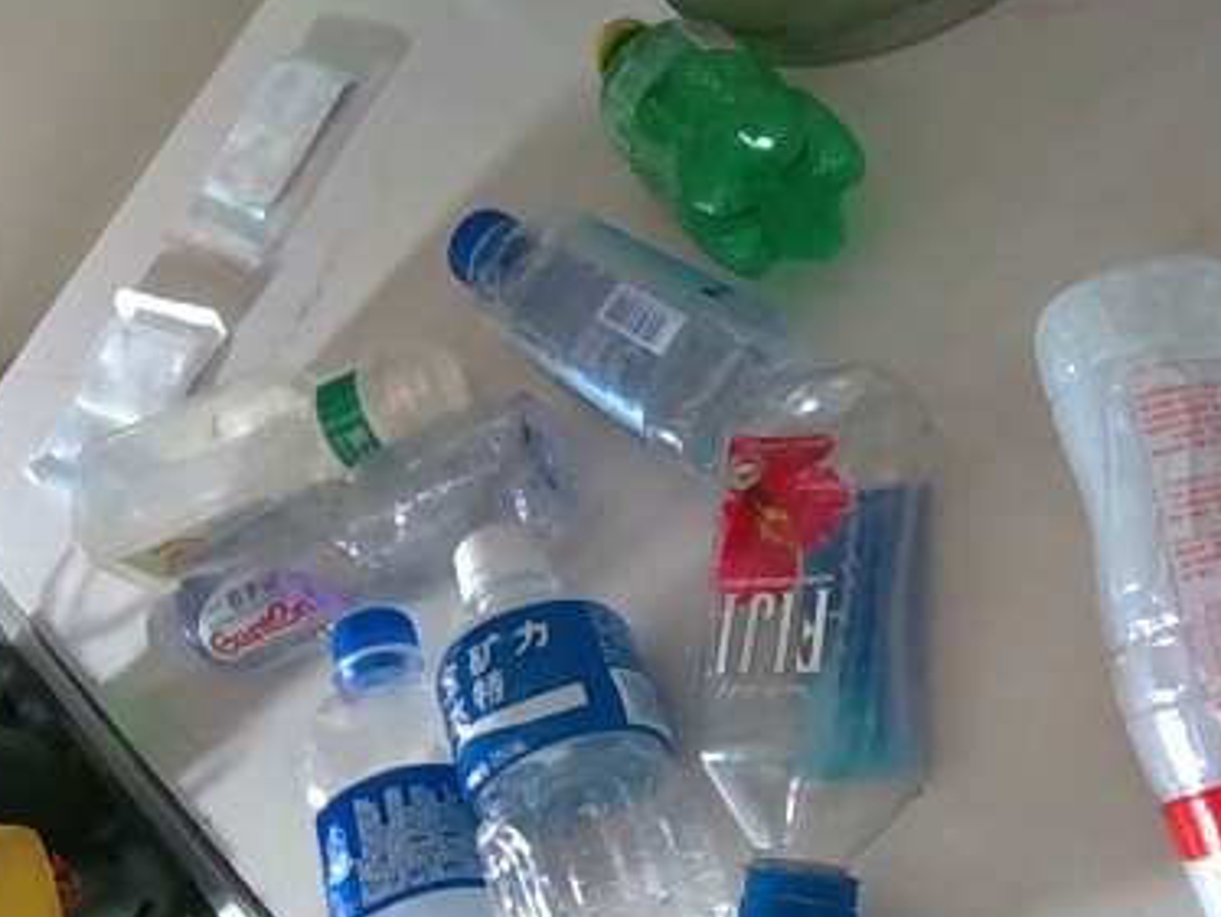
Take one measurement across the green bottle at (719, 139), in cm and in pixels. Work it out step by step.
Actual span ≈ 5.4 cm
Opposite edges: (661, 198), (779, 80)
Span in the image = √((779 − 661)² + (198 − 80)²) = 167 px
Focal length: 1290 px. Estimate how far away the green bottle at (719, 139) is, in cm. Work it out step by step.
Depth = focal length × actual span / span in the image = 1290 × 5.4 / 167 = 41.7 cm
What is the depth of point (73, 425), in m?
0.647
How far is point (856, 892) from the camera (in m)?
0.329
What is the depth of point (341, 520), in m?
0.459
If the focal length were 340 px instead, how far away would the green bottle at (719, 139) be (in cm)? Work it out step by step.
Depth = focal length × actual span / span in the image = 340 × 5.4 / 167 = 11.0 cm
